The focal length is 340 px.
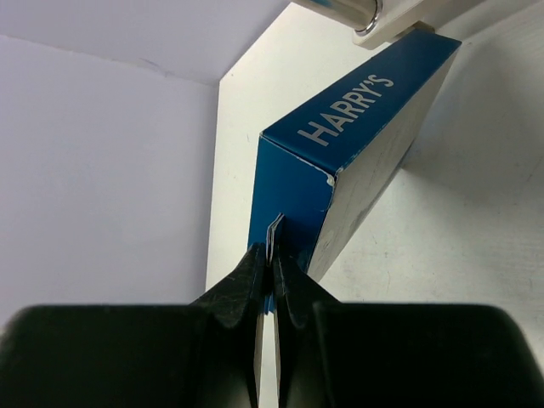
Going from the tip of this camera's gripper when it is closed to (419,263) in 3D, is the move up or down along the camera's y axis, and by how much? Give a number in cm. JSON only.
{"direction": "down", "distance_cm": 3.1}

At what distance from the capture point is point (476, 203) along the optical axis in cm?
23.8

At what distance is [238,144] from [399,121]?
53.5cm

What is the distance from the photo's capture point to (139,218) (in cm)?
75.6

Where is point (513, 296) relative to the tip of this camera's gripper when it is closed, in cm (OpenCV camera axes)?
(15.8, 4.1, 6.2)

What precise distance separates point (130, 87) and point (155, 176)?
21.2 cm

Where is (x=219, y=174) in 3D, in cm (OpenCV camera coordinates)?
(-11.4, -6.4, 75.8)

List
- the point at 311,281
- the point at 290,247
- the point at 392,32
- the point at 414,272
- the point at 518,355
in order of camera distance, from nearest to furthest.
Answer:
the point at 518,355
the point at 311,281
the point at 290,247
the point at 392,32
the point at 414,272

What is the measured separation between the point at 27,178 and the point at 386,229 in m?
0.689

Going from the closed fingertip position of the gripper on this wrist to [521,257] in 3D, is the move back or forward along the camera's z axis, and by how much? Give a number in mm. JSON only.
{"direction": "forward", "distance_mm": 60}

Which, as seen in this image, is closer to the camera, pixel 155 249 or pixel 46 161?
pixel 46 161

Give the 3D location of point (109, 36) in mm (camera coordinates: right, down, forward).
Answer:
(-321, -330, 659)

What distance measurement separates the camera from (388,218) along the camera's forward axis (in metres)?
0.310

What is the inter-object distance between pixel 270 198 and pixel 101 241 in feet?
2.270

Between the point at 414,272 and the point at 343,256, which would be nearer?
the point at 414,272

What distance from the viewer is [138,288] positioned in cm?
74.5

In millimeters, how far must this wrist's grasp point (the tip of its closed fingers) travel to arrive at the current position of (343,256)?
229

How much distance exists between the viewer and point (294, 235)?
13.4cm

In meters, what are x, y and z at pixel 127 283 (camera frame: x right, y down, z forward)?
(-0.315, 0.178, 0.736)

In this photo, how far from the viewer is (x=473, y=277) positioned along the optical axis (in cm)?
23.4

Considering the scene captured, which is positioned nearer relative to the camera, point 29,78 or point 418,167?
point 418,167

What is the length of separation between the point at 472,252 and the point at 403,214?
2.71 inches

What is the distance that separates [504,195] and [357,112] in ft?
0.490

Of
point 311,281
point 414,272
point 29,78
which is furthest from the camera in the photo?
point 29,78

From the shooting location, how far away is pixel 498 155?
0.748 ft

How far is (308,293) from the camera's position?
8.7 cm

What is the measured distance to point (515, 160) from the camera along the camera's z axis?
21.8 centimetres
